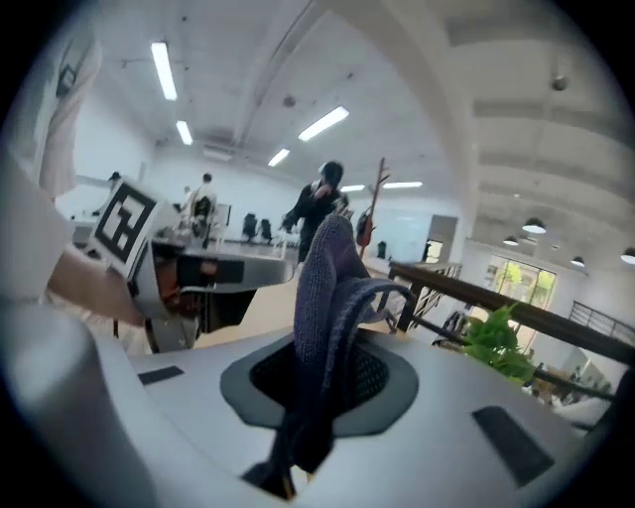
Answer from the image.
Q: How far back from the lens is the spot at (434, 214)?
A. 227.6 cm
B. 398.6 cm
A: B. 398.6 cm
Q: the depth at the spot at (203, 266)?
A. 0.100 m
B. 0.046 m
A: A. 0.100 m
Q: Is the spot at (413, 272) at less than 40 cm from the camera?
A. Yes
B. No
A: B. No
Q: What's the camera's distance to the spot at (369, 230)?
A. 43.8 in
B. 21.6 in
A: A. 43.8 in
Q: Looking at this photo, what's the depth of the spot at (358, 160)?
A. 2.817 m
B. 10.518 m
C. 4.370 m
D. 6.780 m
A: C. 4.370 m
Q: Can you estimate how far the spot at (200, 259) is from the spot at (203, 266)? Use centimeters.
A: 0.6 cm
